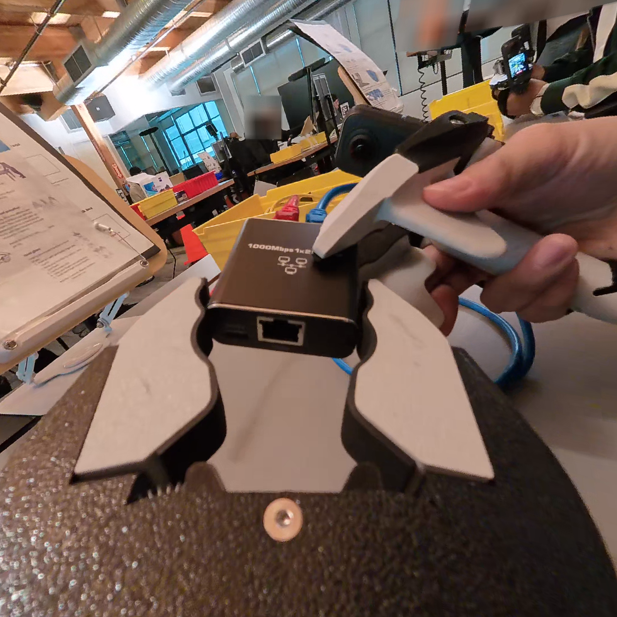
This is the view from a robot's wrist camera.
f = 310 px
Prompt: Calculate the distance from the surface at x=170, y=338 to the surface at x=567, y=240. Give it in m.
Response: approx. 0.154 m

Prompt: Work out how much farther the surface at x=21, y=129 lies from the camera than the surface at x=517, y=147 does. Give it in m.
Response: approx. 0.291 m

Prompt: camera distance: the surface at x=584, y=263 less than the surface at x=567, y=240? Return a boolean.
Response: false

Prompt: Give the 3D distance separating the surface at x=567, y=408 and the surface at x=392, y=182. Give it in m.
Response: approx. 0.177 m

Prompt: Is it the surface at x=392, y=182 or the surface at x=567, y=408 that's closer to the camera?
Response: the surface at x=392, y=182

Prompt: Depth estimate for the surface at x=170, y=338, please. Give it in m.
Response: approx. 0.088 m

